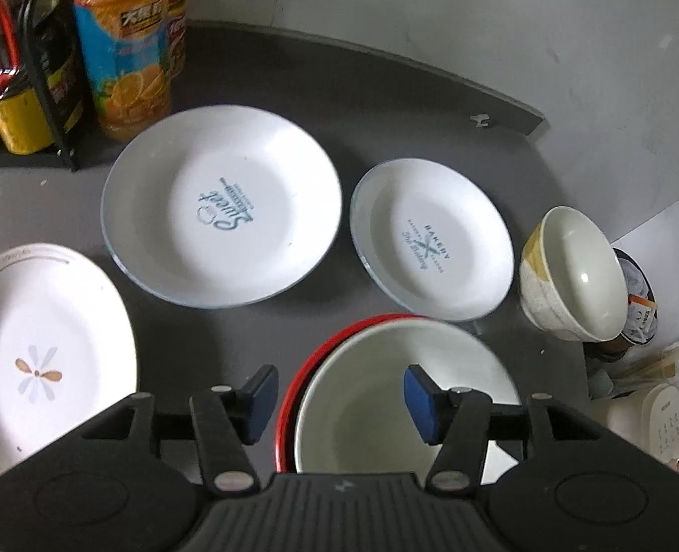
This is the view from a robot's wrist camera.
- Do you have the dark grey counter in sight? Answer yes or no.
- yes
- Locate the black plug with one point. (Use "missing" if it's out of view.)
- missing
